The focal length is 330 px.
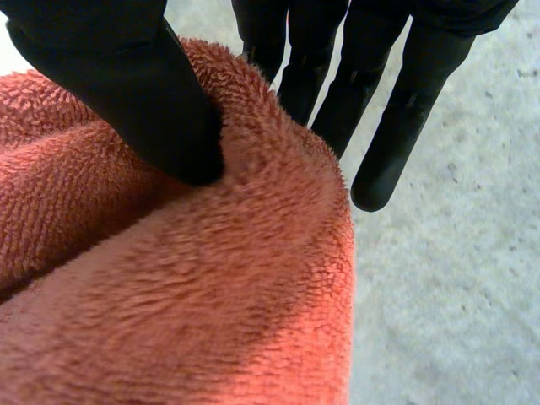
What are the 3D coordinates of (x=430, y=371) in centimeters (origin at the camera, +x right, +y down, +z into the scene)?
(24.2, 25.5, 48.7)

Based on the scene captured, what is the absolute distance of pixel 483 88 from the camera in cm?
50.3

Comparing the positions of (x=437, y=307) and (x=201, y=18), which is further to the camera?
(x=201, y=18)

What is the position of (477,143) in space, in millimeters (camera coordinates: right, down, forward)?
(319, -85, 498)

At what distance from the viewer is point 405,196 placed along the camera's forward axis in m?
0.530

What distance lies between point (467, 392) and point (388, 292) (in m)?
0.168

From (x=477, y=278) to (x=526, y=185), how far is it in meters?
0.151

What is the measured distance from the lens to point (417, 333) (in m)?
0.500

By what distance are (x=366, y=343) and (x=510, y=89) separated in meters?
0.445

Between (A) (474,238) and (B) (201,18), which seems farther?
(B) (201,18)

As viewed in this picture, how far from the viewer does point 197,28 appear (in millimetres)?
724

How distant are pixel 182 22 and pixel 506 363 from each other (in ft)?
2.835

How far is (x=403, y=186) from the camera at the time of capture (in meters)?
0.533

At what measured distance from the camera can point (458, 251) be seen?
1.616 ft

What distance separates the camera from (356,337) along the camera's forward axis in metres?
0.531

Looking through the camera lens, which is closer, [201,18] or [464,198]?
[464,198]

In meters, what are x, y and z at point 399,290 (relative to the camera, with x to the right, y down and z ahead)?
(0.206, 0.142, 0.516)

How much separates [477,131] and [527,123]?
64mm

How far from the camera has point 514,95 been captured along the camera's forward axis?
48.6 centimetres

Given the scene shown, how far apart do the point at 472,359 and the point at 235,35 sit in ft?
2.307

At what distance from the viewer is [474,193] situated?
0.493 m
